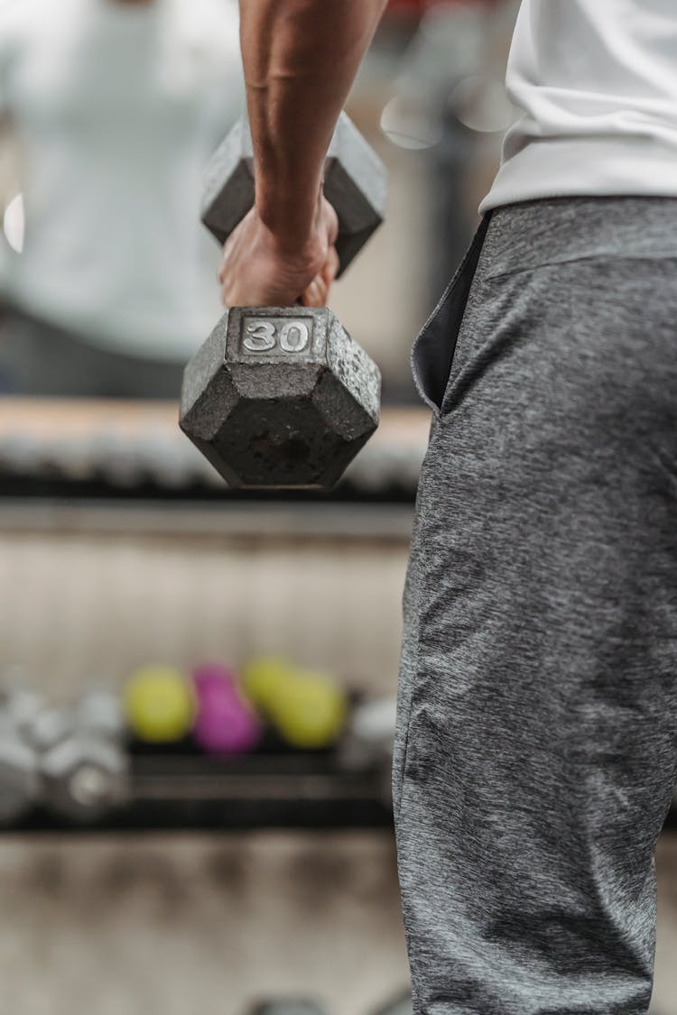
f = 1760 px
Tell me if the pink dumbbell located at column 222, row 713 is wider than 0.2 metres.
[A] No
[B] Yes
A
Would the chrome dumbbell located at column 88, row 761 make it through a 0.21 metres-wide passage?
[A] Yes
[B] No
A
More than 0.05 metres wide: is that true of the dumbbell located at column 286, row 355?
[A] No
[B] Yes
B
